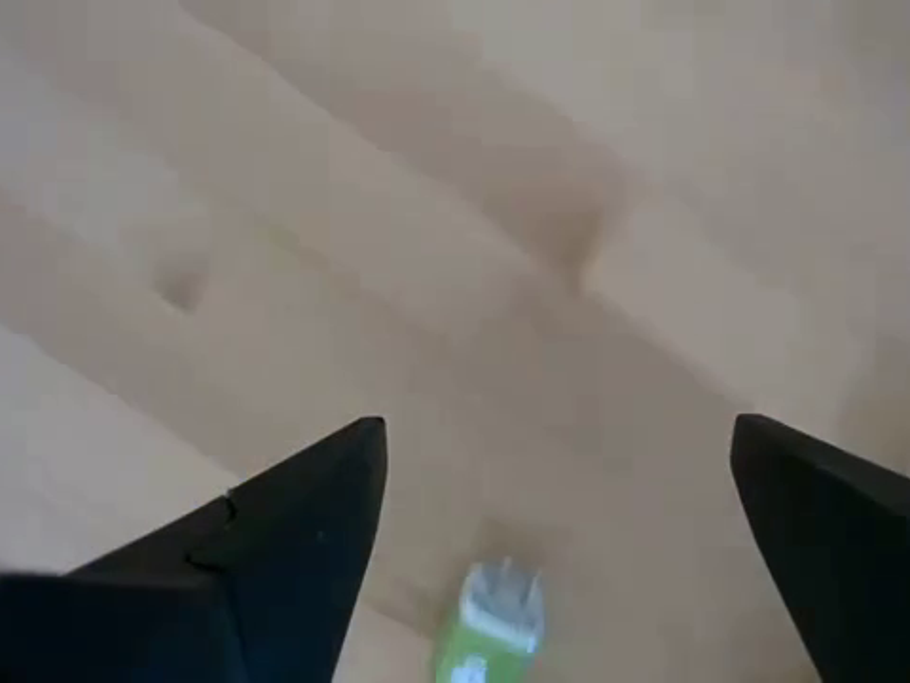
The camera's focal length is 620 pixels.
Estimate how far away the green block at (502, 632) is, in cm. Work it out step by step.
Real span ≈ 3.4 cm
Endpoints: (454, 612), (538, 647)
Span in pixels = √((538 - 454)² + (647 - 612)²) = 91 px
Distance = focal length · real span / span in pixels = 620 · 3.4 / 91 = 23.2 cm
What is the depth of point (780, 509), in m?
0.091
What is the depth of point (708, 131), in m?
0.215
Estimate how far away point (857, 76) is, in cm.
21.0
